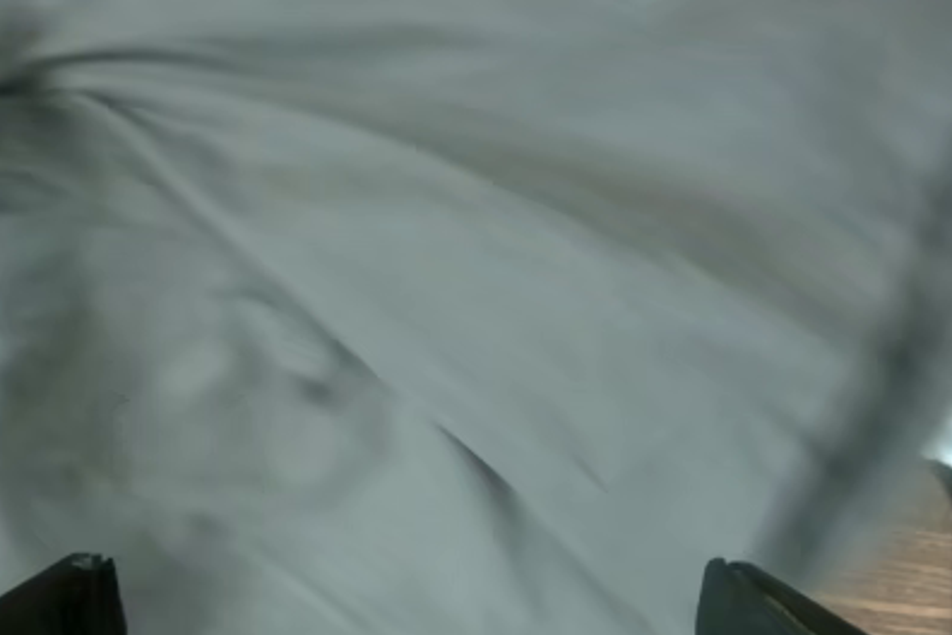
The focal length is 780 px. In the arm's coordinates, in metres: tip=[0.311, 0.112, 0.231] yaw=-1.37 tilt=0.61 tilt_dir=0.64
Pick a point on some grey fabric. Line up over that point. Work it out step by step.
Grey fabric: at (424, 297)
Going straight down, the gripper lands at: (576, 458)
Offset right in the picture ≈ -0.067 m
Offset up in the picture ≈ 0.071 m
Picture right, in the arm's axes = (cos(yaw), sin(yaw)) = (cos(-1.37), sin(-1.37)) = (0.199, -0.980)
Picture up, in the arm's axes = (-sin(yaw), cos(yaw)) = (0.980, 0.199)
Move = offset right × picture right + offset up × picture up = -0.067 × (0.199, -0.980) + 0.071 × (0.980, 0.199) = (0.056, 0.080) m
New position = tip + move = (0.311, 0.112) + (0.056, 0.080) = (0.367, 0.192) m
Distance to move = √(0.056² + 0.080²) = 0.098 m
Already lined up (within 0.02 m)? 0.098 ≥ 0.02, so no
